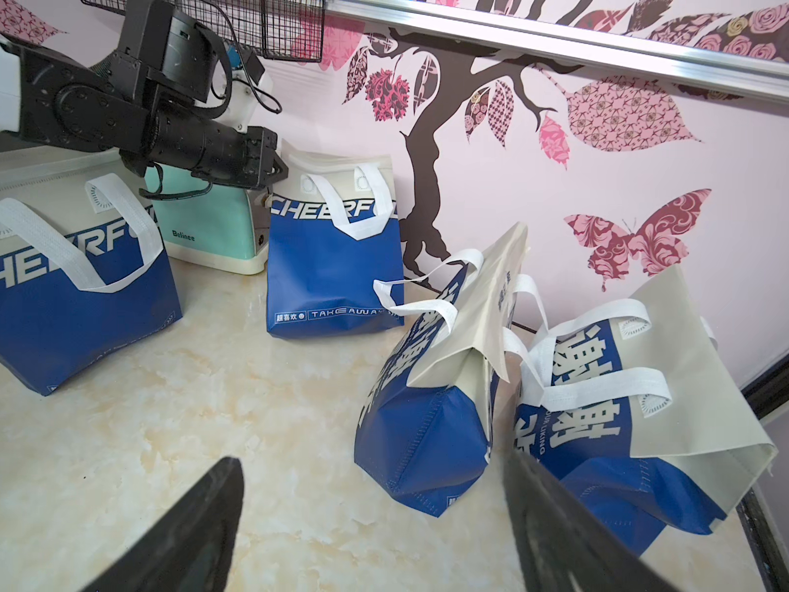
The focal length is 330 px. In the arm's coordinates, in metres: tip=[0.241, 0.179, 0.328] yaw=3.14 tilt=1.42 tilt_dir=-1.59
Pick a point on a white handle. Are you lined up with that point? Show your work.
White handle: at (8, 212)
Going straight down, the gripper lands: below the image
Offset right in the image: about -0.349 m
Offset up in the image: about 0.249 m
Image right, in the arm's axes = (cos(yaw), sin(yaw)) = (cos(3.14), sin(3.14)) = (-1.000, 0.002)
Image up, in the arm's axes = (-sin(yaw), cos(yaw)) = (-0.002, -1.000)
Move = offset right * image right + offset up * image up = -0.349 * (-1.000, 0.002) + 0.249 * (-0.002, -1.000) = (0.349, -0.250) m
Goal = tip + move = (0.241, 0.179) + (0.349, -0.250) = (0.590, -0.071) m
Distance to move = sqrt(0.349^2 + (-0.250)^2) = 0.429 m
Lined up (within 0.02 m)? 0.429 >= 0.02, so no
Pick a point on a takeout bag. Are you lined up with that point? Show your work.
Takeout bag: at (334, 218)
Going straight down, the gripper lands: below the image
Offset right in the image: about -0.048 m
Offset up in the image: about 0.406 m
Image right, in the arm's axes = (cos(yaw), sin(yaw)) = (cos(3.14), sin(3.14)) = (-1.000, 0.002)
Image up, in the arm's axes = (-sin(yaw), cos(yaw)) = (-0.002, -1.000)
Move = offset right * image right + offset up * image up = -0.048 * (-1.000, 0.002) + 0.406 * (-0.002, -1.000) = (0.047, -0.406) m
Goal = tip + move = (0.241, 0.179) + (0.047, -0.406) = (0.288, -0.227) m
Distance to move = sqrt(0.047^2 + (-0.406)^2) = 0.409 m
Lined up (within 0.02 m)? 0.409 >= 0.02, so no
